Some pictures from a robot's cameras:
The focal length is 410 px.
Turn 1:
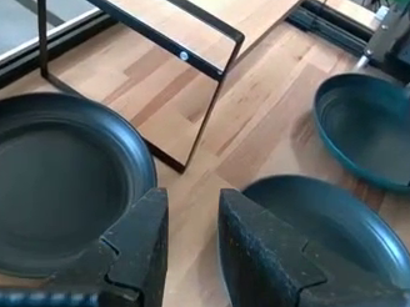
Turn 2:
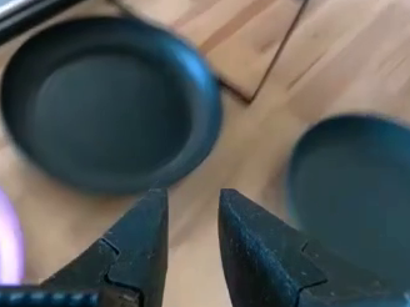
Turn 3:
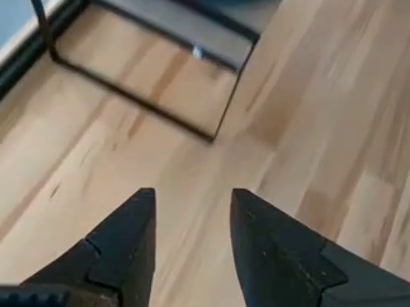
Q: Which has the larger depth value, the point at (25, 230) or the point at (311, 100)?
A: The point at (311, 100).
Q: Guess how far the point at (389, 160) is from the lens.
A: 45.5 cm.
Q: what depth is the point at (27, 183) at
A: 37.6 cm.
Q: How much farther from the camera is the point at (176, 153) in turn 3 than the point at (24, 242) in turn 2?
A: 12.8 cm.
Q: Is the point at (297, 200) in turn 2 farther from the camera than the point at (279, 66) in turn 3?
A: No.
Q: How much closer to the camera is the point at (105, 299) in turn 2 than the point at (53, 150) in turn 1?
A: 35.5 cm.
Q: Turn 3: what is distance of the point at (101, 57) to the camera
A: 45.1 cm.
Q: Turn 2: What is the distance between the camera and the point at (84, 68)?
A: 37.9 cm.
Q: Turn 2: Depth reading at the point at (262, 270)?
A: 7.4 cm.
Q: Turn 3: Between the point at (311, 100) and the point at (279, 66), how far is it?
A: 5.5 cm.
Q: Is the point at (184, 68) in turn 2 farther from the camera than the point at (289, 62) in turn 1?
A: No.
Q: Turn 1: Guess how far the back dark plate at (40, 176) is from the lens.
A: 36.8 cm.
